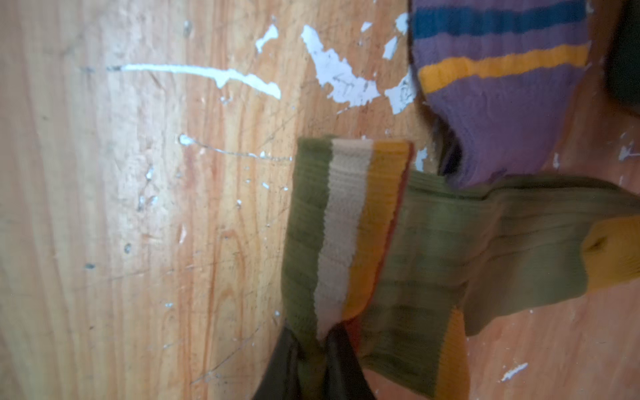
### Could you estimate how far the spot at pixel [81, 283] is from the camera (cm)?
7.8

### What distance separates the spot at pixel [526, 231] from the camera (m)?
0.133

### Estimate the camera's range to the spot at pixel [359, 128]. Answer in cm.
9.8

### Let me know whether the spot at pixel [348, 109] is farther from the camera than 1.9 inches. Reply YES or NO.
YES.

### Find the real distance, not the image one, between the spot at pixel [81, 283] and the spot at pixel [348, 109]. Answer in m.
0.116

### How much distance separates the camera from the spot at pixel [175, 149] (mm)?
79

